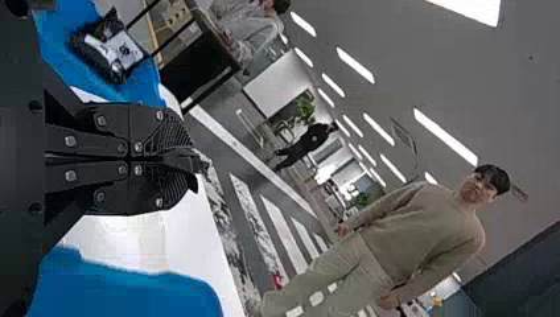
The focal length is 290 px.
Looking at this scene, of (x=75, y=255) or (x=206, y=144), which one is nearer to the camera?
(x=75, y=255)

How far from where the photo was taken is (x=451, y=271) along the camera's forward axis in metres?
1.588

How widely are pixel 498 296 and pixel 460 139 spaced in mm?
3288

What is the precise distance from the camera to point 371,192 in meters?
7.058

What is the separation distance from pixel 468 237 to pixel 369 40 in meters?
3.565

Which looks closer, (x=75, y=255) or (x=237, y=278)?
(x=75, y=255)

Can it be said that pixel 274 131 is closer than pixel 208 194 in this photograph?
No

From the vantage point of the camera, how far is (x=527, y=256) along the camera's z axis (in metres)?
1.218

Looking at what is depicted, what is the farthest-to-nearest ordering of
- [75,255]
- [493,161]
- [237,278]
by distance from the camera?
[493,161], [237,278], [75,255]

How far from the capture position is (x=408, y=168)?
6.627 meters

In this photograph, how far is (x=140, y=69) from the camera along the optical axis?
68.5 cm

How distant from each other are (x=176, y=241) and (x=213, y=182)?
2474 mm

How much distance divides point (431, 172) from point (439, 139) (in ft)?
5.153

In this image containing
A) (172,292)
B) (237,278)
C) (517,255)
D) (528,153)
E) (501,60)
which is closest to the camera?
(172,292)

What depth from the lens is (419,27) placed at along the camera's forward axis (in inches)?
123.78

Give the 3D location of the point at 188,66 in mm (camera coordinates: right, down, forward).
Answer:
(-636, -598, 1888)

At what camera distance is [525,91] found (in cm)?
243.7

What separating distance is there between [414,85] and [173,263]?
4314 mm

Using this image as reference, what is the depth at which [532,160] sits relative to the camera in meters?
2.929

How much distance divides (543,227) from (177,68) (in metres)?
4.523

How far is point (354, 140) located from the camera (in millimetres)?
7102

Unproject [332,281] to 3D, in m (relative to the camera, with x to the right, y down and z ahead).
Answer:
(0.310, 0.814, 1.862)

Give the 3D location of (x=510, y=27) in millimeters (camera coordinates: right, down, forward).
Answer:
(1720, -992, 2167)
